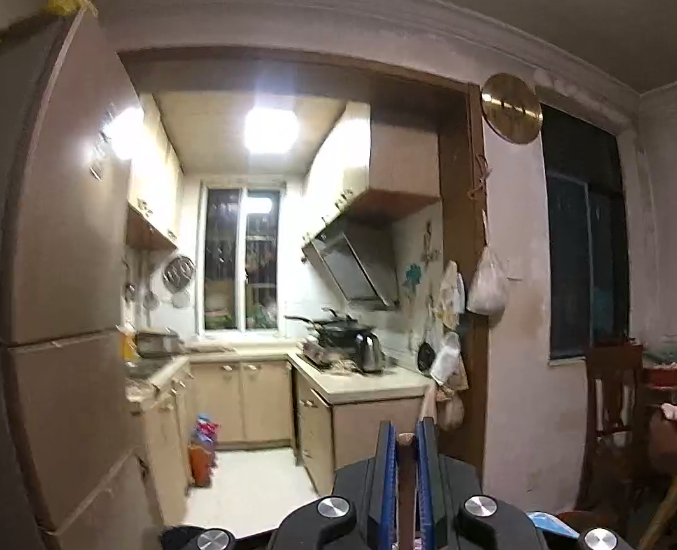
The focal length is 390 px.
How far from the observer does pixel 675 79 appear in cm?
150.1

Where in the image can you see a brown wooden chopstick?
(405, 542)

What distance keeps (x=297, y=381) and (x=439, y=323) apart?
4.013ft

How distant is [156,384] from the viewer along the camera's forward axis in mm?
1754

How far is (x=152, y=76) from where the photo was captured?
1.35 m

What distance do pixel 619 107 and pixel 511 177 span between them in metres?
1.24

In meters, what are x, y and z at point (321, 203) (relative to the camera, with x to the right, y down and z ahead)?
(-0.124, -0.486, 2.638)

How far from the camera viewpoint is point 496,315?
1.48 m

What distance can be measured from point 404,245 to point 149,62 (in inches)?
65.51

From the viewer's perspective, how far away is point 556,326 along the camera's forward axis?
1.65 meters

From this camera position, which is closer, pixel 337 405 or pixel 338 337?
pixel 337 405

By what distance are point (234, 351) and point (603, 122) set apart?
10.106 ft

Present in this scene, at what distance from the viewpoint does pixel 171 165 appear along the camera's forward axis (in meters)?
2.67

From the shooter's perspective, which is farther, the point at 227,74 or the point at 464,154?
the point at 464,154

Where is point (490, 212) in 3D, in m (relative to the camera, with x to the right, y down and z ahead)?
(0.611, -0.267, 1.509)

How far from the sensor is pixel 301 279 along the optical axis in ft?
11.64

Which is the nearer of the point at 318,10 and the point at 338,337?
the point at 318,10

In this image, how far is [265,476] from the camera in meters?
2.39
